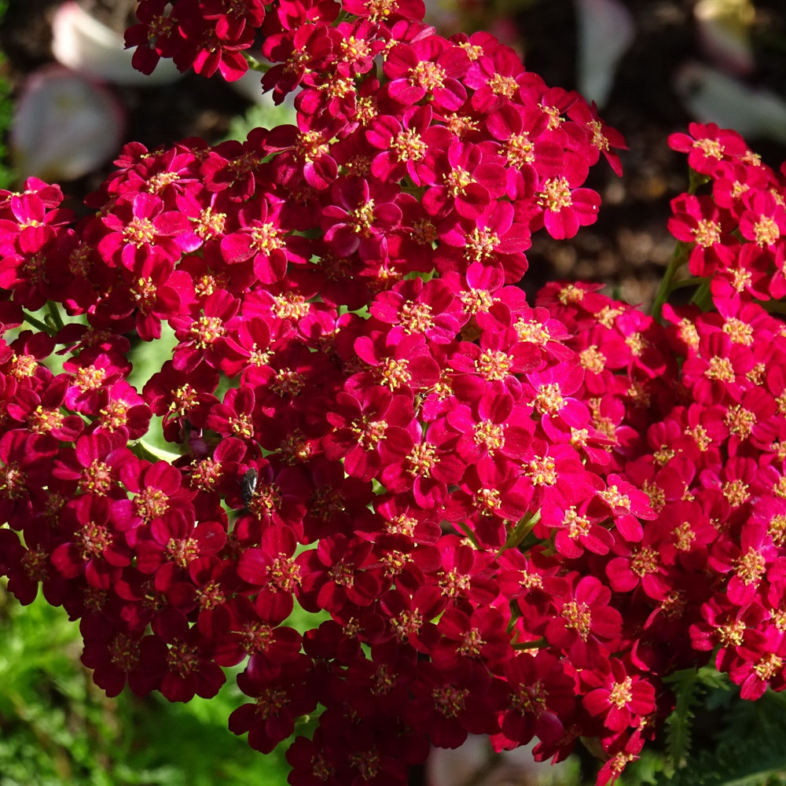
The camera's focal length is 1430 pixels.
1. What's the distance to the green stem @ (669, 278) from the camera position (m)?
0.206
